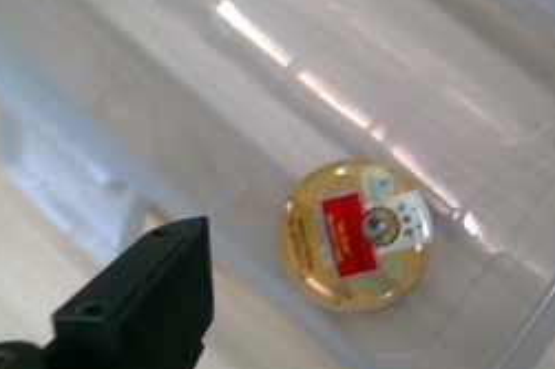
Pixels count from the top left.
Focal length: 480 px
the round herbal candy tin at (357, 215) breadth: 68 mm
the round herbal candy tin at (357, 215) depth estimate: 219 mm
